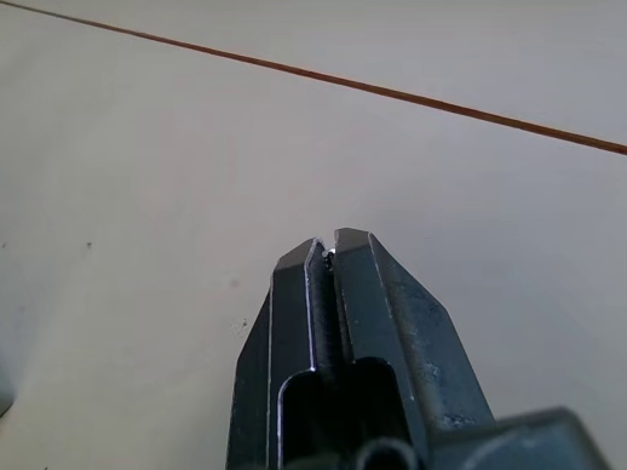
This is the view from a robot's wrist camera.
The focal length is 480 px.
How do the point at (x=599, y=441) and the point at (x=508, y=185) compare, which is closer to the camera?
the point at (x=599, y=441)
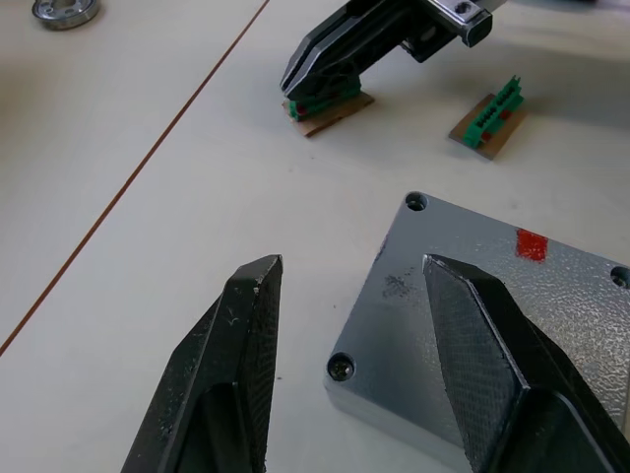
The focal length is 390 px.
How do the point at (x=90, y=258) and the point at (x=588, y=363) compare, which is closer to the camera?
the point at (x=588, y=363)
